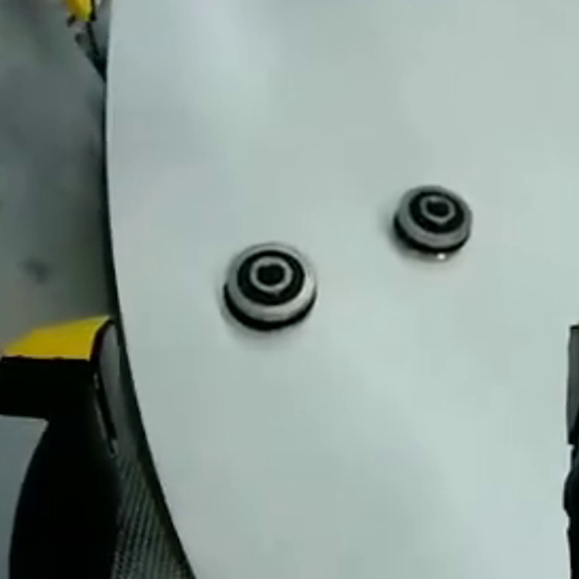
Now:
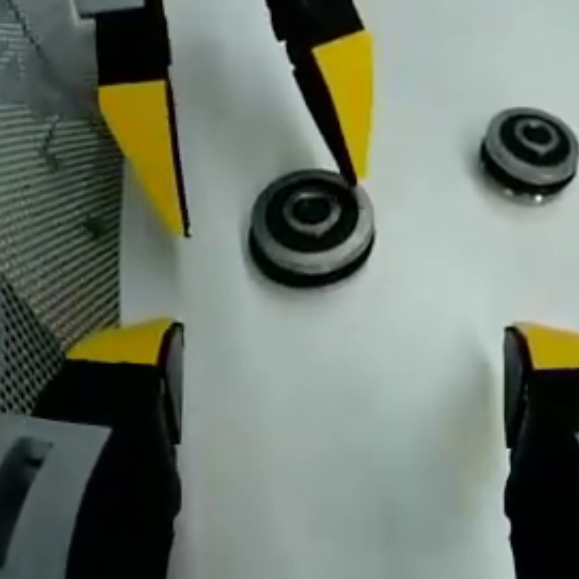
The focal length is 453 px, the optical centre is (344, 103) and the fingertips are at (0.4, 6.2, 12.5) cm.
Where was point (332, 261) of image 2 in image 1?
[287, 311]
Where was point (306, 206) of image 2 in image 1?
[267, 271]
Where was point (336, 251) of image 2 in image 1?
[290, 304]
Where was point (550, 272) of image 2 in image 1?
[452, 312]
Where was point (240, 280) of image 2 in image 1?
[217, 326]
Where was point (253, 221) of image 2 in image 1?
[226, 282]
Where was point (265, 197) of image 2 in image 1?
[236, 262]
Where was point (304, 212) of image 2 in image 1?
[265, 276]
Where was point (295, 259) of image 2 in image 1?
[259, 310]
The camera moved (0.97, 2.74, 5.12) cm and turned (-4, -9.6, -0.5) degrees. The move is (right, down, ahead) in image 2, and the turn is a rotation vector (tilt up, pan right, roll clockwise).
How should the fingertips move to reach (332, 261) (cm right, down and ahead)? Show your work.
Match in image 1: (287, 311)
Lens distortion: too large to triangulate
Depth ≈ 13.6 cm
Right of the camera ≈ -0.4 cm
Down from the camera ≈ 4.9 cm
From the fingertips = (right, down, depth) − fingertips = (-0.4, 4.9, 13.6) − (0.4, 6.2, 12.5) = (-0.8, -1.3, 1.1) cm
Between the fingers? maybe
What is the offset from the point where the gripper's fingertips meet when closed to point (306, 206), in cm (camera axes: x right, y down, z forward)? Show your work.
Match in image 1: (267, 271)
Lens distortion: too large to triangulate
Depth ≈ 15.1 cm
Right of the camera = (x − centre x) × depth / focal length = (306 − 344) × 15.1 / 453 = -1.3 cm
Down from the camera = (y − centre y) × depth / focal length = (206 − 103) × 15.1 / 453 = 3.4 cm
From the fingertips = (right, down, depth) − fingertips = (-1.3, 3.4, 15.1) − (0.4, 6.2, 12.5) = (-1.7, -2.8, 2.6) cm
Between the fingers? no
